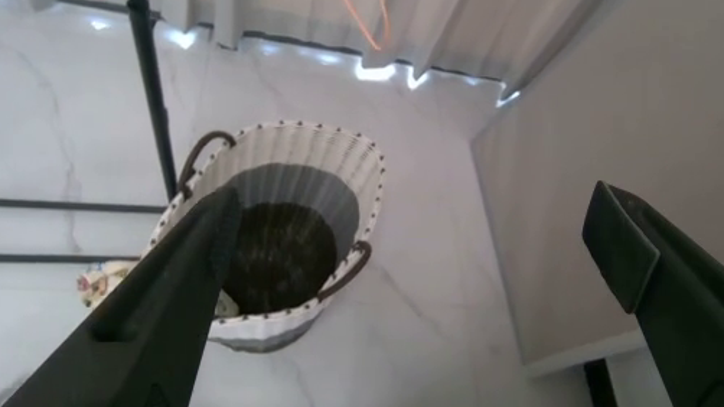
estimated depth of the spot at pixel (x=58, y=18) (metres): 1.45
camera range to the spot at pixel (x=423, y=243) (metres): 1.42
shallower of the spot at pixel (x=9, y=224) and the spot at pixel (x=527, y=315): spot at pixel (x=9, y=224)
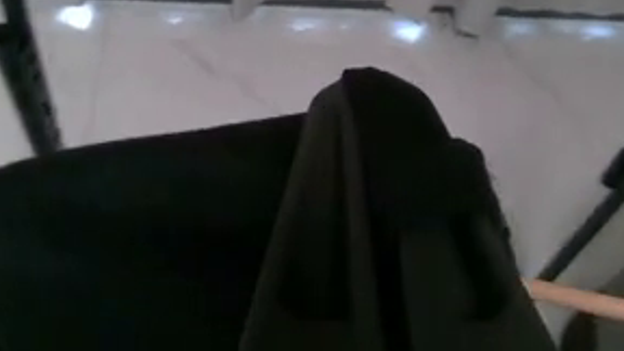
estimated depth of the spot at pixel (x=332, y=35) (metres): 1.63
camera range to the spot at pixel (x=616, y=230) (metres): 1.44
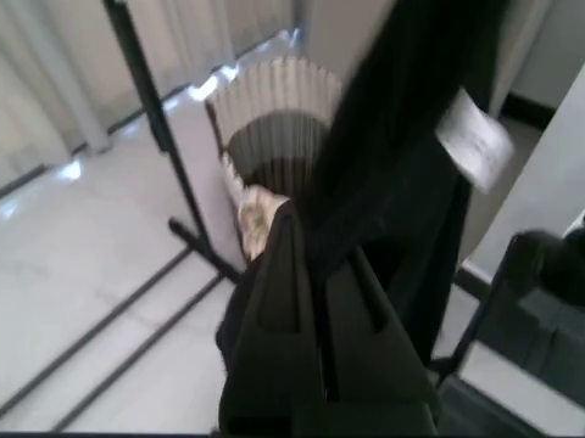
estimated depth of the spot at pixel (x=573, y=298) (metres): 0.52
camera range to the spot at pixel (x=89, y=368) (metres): 0.97
